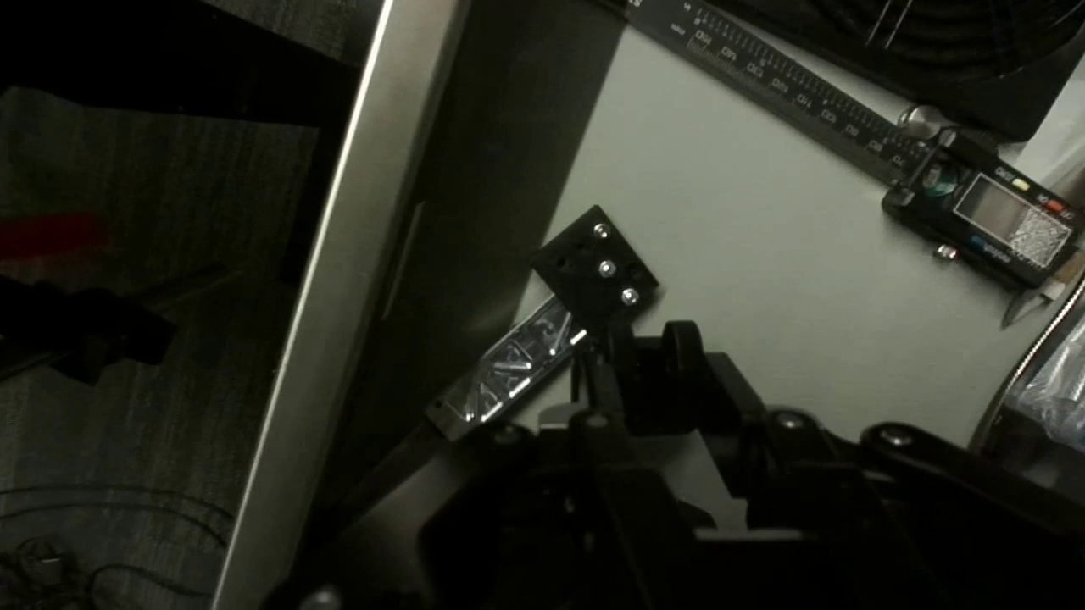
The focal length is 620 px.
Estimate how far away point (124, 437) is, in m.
1.140
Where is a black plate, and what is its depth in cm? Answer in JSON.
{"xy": [593, 262], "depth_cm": 21.1}
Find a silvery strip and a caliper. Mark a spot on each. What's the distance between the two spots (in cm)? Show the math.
Silvery strip: at (509, 368), depth ~ 22.4 cm
Caliper: at (940, 186), depth ~ 20.9 cm
Offset in the image plane ~ 15.9 cm
Depth offset = 22.4 - 20.9 = 1.5 cm
Total distance = sqrt(offset in the image plane**2 + depth offset**2) = sqrt(15.9**2 + 1.5**2) = 16.0 cm
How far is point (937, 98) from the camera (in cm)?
20.4
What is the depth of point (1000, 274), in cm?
21.9
